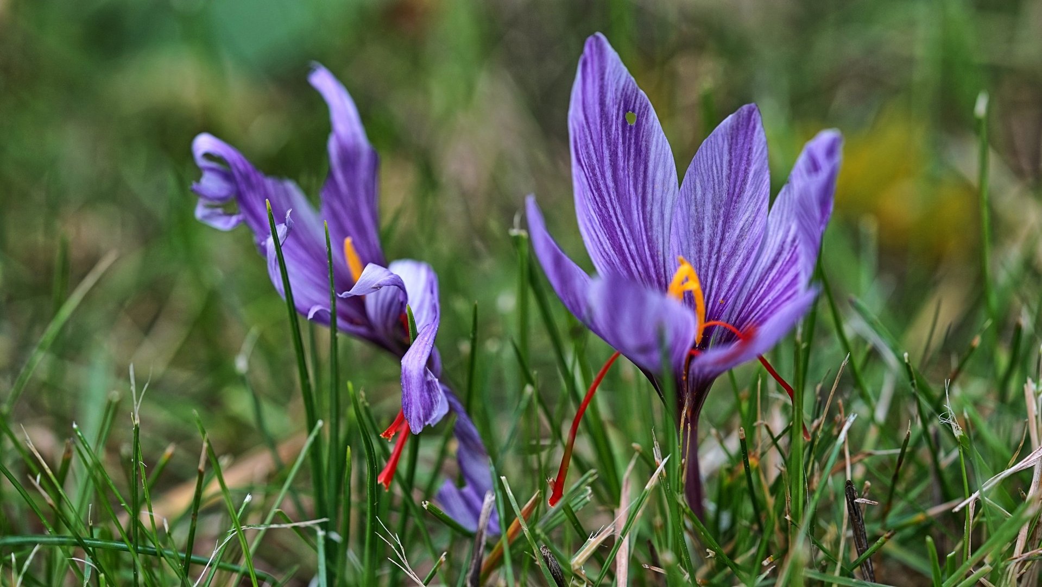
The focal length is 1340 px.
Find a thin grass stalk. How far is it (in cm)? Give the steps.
Location: (302, 372)
Endpoints: (268, 200), (327, 523)
Apparent size = √((327 - 268)² + (523 - 200)²) = 328 px
Actual size ≈ 5.3 cm
Depth = focal length × actual size / apparent size = 1340 × 5.3 / 328 = 21.7 cm
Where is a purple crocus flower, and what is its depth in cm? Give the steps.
Location: (681, 238)
Endpoints: (598, 33), (698, 509)
Apparent size = √((698 - 598)² + (509 - 33)²) = 486 px
Actual size ≈ 6.9 cm
Depth = focal length × actual size / apparent size = 1340 × 6.9 / 486 = 19.0 cm
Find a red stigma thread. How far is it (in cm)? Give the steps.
Location: (574, 430)
Endpoints: (551, 507), (616, 350)
Apparent size = √((616 - 551)² + (507 - 350)²) = 170 px
Actual size ≈ 2.5 cm
Depth = focal length × actual size / apparent size = 1340 × 2.5 / 170 = 19.7 cm
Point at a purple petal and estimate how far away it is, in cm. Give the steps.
Location: (620, 169)
Endpoints: (595, 36), (641, 281)
Apparent size = √((641 - 595)² + (281 - 36)²) = 249 px
Actual size ≈ 3.6 cm
Depth = focal length × actual size / apparent size = 1340 × 3.6 / 249 = 19.4 cm
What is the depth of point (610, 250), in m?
0.192
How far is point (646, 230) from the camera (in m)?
0.194
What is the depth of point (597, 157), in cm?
19.0
